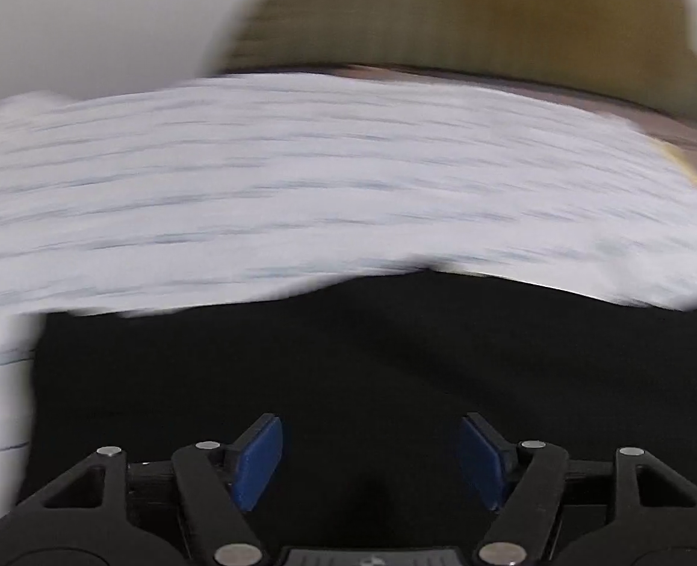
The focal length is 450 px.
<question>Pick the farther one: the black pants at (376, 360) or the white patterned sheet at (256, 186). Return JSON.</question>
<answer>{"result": "white patterned sheet"}</answer>
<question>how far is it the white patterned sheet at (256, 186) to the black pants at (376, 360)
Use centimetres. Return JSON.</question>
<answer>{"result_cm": 26.0}</answer>
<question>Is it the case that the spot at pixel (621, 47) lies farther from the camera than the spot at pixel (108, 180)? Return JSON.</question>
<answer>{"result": true}</answer>
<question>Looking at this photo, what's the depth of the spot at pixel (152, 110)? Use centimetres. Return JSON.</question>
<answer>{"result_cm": 59.3}</answer>
